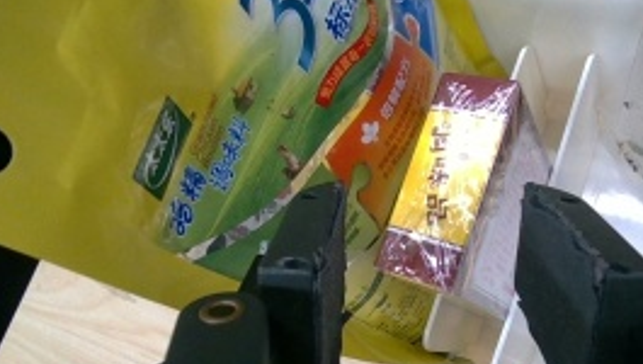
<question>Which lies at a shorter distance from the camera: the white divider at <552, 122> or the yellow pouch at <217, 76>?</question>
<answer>Pretty sure it's the yellow pouch.</answer>
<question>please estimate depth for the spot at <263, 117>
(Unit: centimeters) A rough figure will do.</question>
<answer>That's 12 cm.</answer>
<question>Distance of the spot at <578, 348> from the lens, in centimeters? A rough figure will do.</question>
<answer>The spot at <578, 348> sits about 7 cm away.</answer>
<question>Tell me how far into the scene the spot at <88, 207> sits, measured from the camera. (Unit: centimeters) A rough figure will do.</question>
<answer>Close to 9 cm.</answer>
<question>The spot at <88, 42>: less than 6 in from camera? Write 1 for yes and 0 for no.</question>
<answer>1</answer>
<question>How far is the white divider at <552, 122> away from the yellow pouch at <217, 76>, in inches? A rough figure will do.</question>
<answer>About 7 in apart.</answer>
